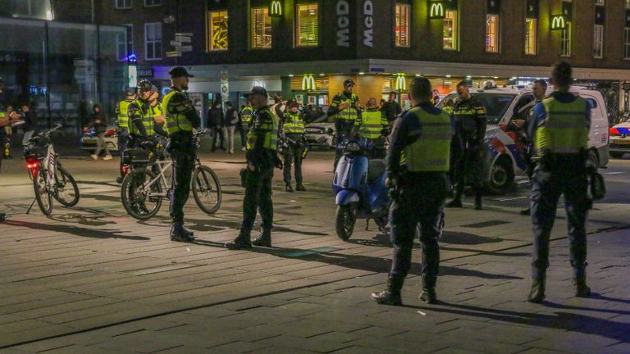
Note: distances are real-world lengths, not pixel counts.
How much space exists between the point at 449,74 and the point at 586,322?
40.6 m

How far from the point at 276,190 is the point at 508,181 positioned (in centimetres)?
437

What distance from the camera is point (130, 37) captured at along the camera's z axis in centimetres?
5356

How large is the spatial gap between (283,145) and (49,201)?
528 centimetres

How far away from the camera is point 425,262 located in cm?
815

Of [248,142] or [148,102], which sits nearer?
[248,142]

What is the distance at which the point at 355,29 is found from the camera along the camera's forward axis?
43.8 m

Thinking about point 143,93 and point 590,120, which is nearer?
point 590,120

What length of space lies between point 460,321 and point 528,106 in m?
10.1

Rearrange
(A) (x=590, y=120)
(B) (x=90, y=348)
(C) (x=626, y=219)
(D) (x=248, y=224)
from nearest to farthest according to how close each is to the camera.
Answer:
(B) (x=90, y=348)
(A) (x=590, y=120)
(D) (x=248, y=224)
(C) (x=626, y=219)

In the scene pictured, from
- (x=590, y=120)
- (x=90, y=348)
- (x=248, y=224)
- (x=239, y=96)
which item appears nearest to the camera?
(x=90, y=348)

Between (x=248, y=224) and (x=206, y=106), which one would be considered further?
(x=206, y=106)

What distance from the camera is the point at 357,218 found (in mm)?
12078

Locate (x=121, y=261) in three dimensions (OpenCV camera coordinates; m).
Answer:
(-2.08, 0.92, 10.52)

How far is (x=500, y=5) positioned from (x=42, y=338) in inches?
1785

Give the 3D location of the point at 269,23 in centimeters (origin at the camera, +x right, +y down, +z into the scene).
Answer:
(-221, -748, 4741)

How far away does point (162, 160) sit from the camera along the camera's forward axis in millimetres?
14469

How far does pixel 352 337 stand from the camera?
7.01 m

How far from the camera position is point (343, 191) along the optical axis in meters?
11.8

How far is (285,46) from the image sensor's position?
46.8m

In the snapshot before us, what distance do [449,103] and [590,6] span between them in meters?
40.3

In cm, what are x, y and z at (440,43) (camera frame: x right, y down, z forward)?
(610, -646, 4725)

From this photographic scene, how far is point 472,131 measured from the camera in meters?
15.4
